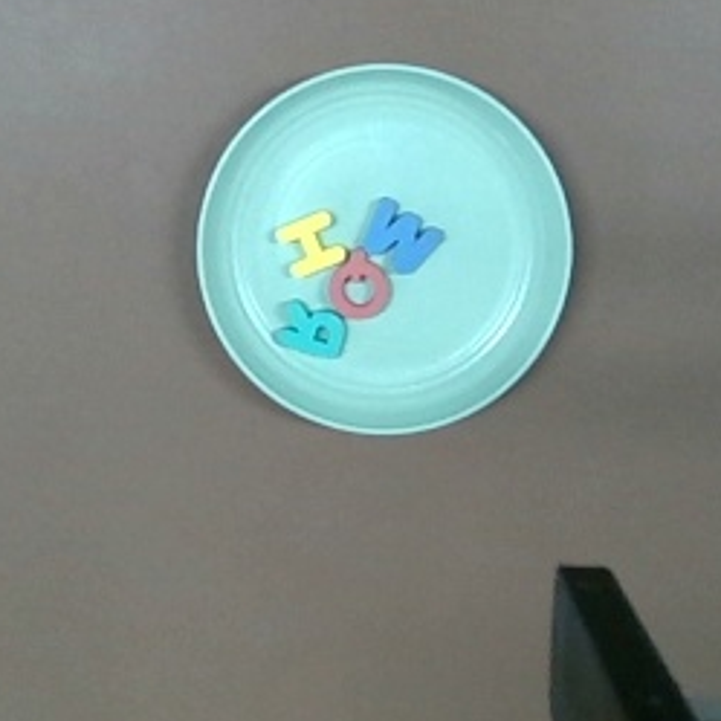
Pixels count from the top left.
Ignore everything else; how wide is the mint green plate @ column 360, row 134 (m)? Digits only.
0.200
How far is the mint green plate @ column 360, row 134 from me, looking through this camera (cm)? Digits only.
61.6
